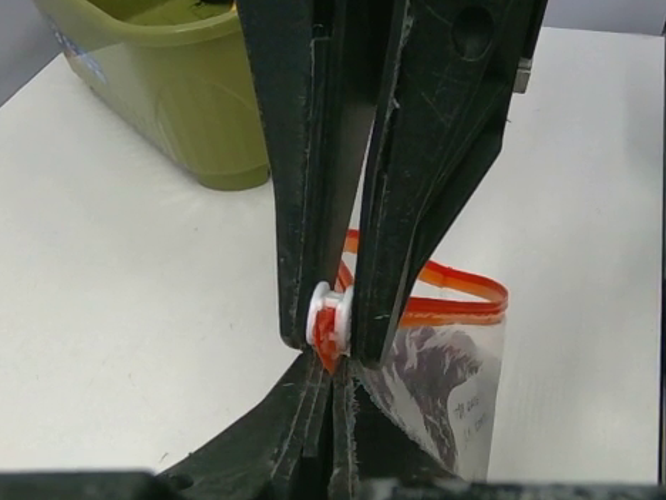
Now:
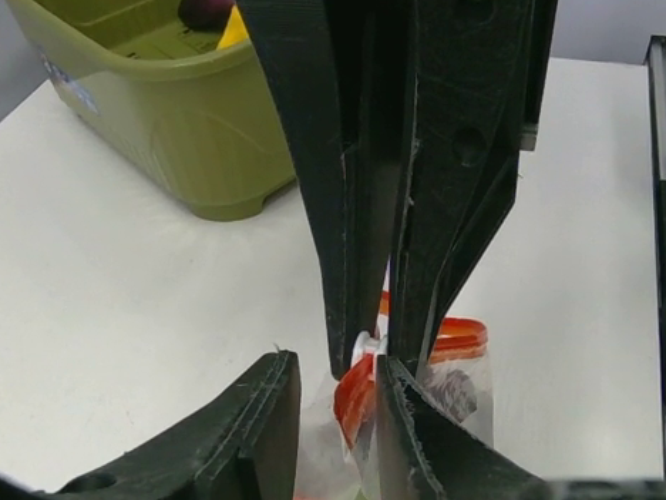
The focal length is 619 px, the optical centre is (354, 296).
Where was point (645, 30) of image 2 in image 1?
[662, 2]
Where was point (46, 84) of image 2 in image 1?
[59, 57]
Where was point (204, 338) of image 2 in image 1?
[206, 304]
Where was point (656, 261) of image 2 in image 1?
[663, 233]
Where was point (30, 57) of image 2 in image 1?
[42, 29]
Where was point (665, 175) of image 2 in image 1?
out of view
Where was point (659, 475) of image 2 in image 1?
[654, 444]
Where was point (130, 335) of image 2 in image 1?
[134, 300]
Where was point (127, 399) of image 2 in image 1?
[130, 362]
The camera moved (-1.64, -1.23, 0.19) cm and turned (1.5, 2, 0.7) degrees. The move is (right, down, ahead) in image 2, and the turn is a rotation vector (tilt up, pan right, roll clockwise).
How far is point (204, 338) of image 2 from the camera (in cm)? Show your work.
Match in image 1: (206, 304)
Lens distortion: small
With the camera's turn undone = (206, 304) rotated by (-1.5, -2, -0.7) degrees = (183, 322)
Shift in x = 183 - 204 = -21 px
Pixels from centre = 183 - 354 = -171 px
Depth = (focal length * move right - pixels from centre * move ahead) / shift = (619 * (-1.64) - (-171) * 0.19) / (-21) = (-1015.16 - (-32.49)) / (-21) = -982.67 / (-21) = 46.8 cm
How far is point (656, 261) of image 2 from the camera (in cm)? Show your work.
Match in image 1: (663, 233)
Lens distortion: small
With the camera's turn undone = (663, 233) rotated by (-1.5, -2, -0.7) degrees = (635, 247)
Shift in x = 635 - 656 = -21 px
Pixels from centre = 635 - 354 = 281 px
Depth = (focal length * move right - pixels from centre * move ahead) / shift = (619 * (-1.64) - 281 * 0.19) / (-21) = (-1015.16 - 53.39) / (-21) = -1068.55 / (-21) = 50.9 cm
